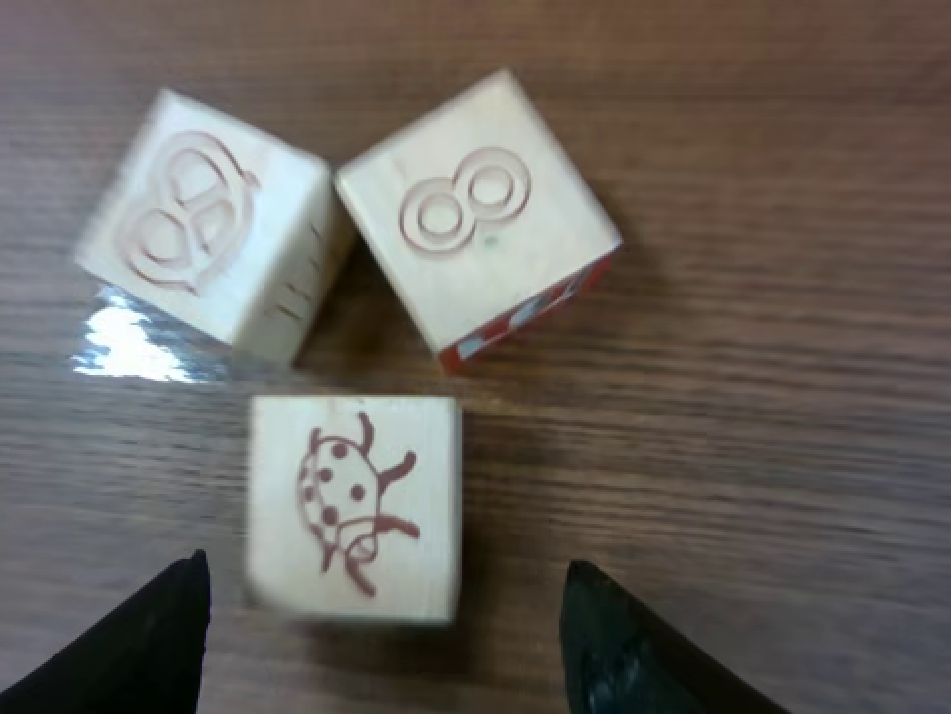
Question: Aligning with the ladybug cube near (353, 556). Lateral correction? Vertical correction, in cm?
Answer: Left by 0.4 centimeters / up by 1.0 centimeters.

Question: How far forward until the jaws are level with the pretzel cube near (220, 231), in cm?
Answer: 2.1 centimeters.

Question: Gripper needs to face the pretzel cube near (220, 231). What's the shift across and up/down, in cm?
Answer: Left by 2.4 centimeters / up by 4.9 centimeters.

